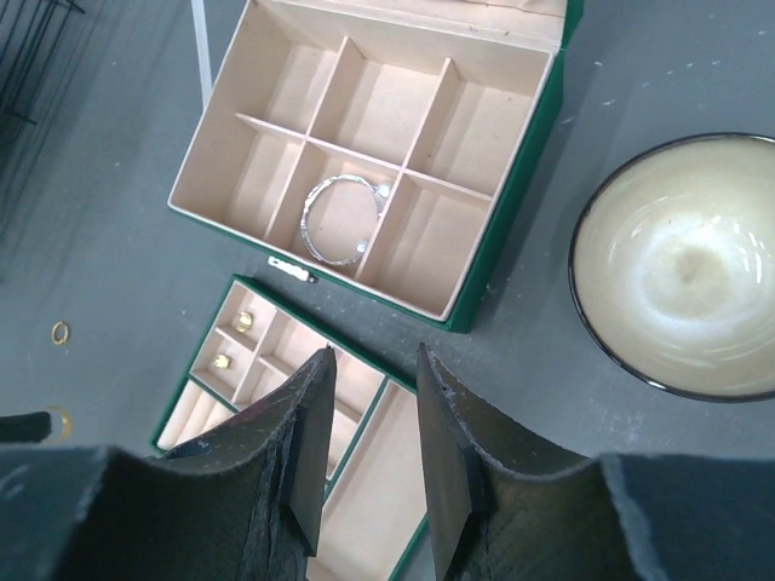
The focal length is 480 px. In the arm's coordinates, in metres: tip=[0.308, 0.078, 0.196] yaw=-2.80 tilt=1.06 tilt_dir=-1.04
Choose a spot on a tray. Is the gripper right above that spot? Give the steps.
Tray: at (363, 485)
Where the gripper would land: (466, 365)
Error right in the picture ≈ -0.073 m
Error up in the picture ≈ -0.084 m
Picture right, in the arm's axes = (cos(yaw), sin(yaw)) = (cos(-2.80), sin(-2.80)) = (-0.942, -0.335)
Picture up, in the arm's axes = (-sin(yaw), cos(yaw)) = (0.335, -0.942)
Move = error right × picture right + error up × picture up = -0.073 × (-0.942, -0.335) + (-0.084) × (0.335, -0.942) = (0.041, 0.104) m
Goal = tip + move = (0.308, 0.078) + (0.041, 0.104) = (0.349, 0.182) m
Length of the move = √(0.041² + 0.104²) = 0.112 m
Lined up (within 0.02 m)? 0.112 ≥ 0.02, so no
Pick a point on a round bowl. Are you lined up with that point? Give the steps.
Round bowl: at (684, 266)
Where the gripper would land: (466, 365)
Error right in the picture ≈ 0.131 m
Error up in the picture ≈ 0.055 m
Picture right, in the arm's axes = (cos(yaw), sin(yaw)) = (cos(-2.80), sin(-2.80)) = (-0.942, -0.335)
Picture up, in the arm's axes = (-sin(yaw), cos(yaw)) = (0.335, -0.942)
Move = error right × picture right + error up × picture up = 0.131 × (-0.942, -0.335) + 0.055 × (0.335, -0.942) = (-0.105, -0.096) m
Goal = tip + move = (0.308, 0.078) + (-0.105, -0.096) = (0.203, -0.018) m
Length of the move = √((-0.105)² + (-0.096)²) = 0.142 m
Lined up (within 0.02 m)? 0.142 ≥ 0.02, so no
